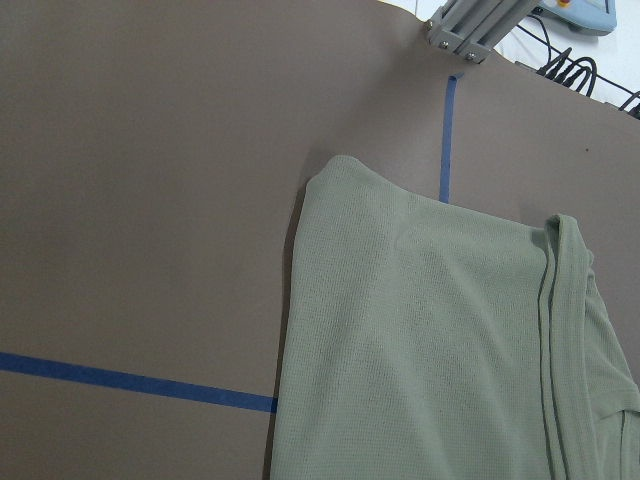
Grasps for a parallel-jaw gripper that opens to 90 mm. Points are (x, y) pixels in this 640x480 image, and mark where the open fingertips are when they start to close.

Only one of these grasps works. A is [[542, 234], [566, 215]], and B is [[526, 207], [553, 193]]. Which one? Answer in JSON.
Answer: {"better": "A", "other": "misses"}

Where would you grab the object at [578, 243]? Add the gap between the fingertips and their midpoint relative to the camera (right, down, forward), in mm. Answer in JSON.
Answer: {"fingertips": [[542, 212], [592, 272]], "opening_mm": 78, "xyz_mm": [247, 0, 465]}

